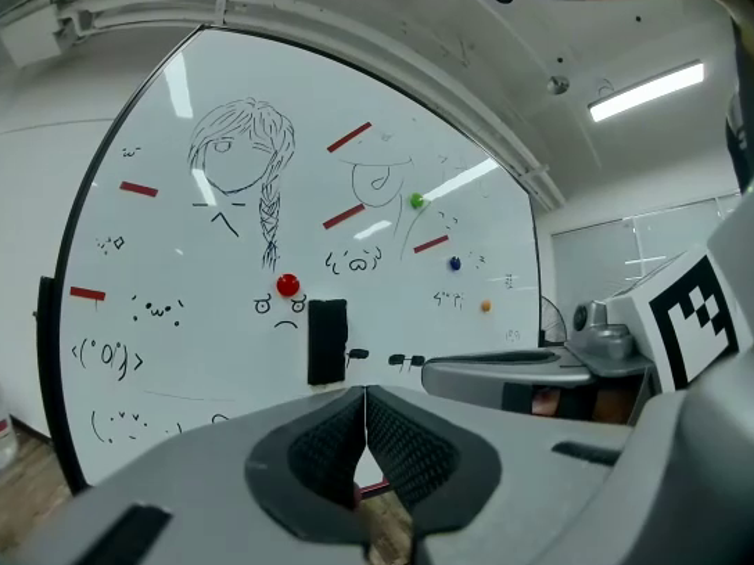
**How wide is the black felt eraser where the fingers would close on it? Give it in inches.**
2.1

